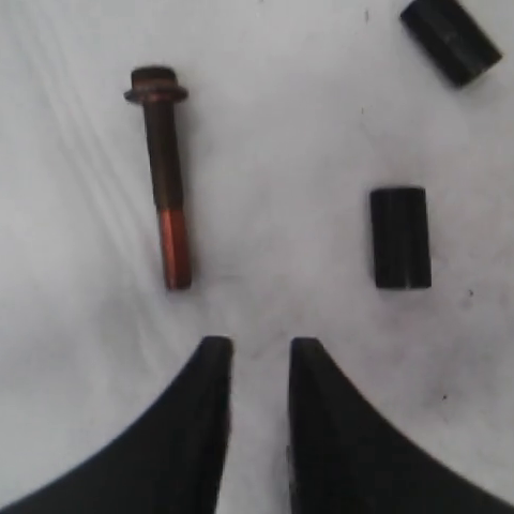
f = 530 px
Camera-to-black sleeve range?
169 millimeters or so.
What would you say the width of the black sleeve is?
That'd be about 17 millimeters.
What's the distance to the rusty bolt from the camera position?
Its depth is about 169 millimeters.
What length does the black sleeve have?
I'd put the black sleeve at 32 millimeters.
